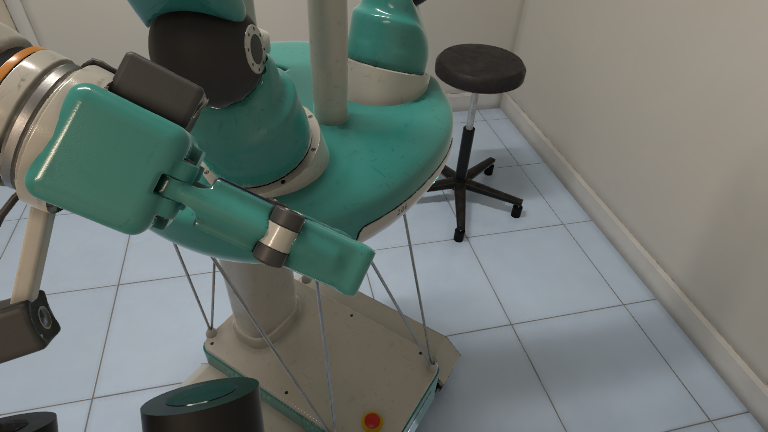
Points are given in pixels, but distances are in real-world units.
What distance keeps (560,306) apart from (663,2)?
98.8 cm

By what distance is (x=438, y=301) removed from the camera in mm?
1589

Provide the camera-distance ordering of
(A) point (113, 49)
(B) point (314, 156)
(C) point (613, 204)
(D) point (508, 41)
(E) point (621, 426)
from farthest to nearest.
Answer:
(D) point (508, 41) → (A) point (113, 49) → (C) point (613, 204) → (E) point (621, 426) → (B) point (314, 156)

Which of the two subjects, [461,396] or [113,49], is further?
[113,49]

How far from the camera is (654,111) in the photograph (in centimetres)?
156.2

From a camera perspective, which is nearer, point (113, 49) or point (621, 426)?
point (621, 426)

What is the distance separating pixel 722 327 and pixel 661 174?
1.607 ft

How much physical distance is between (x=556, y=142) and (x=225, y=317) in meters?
1.532

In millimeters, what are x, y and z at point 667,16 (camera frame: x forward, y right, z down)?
(1467, 854, -601)

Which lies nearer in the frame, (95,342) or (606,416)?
(606,416)

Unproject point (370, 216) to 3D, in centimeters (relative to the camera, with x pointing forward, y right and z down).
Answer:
(61.8, -1.7, 0.1)

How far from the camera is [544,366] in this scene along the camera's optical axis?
1.422 meters

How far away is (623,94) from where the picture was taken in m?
1.690

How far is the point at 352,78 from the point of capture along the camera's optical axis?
2.461ft

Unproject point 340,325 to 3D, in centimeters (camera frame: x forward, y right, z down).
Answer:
(123.9, -11.1, 27.9)

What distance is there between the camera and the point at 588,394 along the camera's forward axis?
1.361 m

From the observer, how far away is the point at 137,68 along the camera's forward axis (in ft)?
0.705

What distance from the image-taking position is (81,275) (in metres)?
1.611

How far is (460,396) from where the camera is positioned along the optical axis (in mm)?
1340

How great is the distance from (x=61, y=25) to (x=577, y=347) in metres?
2.199

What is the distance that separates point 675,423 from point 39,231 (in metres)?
1.539

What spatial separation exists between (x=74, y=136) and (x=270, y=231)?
0.280ft

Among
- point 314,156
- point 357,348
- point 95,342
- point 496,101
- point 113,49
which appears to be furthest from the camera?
point 496,101
